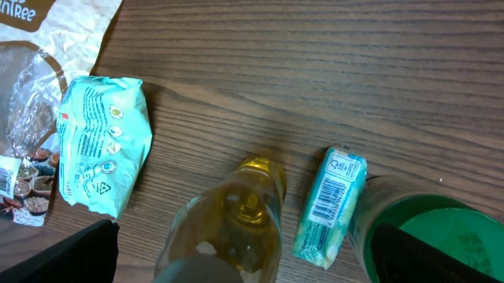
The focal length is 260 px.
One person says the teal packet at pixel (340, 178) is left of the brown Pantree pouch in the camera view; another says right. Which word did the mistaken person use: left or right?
left
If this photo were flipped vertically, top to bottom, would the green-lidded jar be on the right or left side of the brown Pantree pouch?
right
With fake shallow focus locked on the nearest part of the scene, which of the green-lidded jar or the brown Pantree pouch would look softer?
the brown Pantree pouch
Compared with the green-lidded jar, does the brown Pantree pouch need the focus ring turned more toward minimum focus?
no
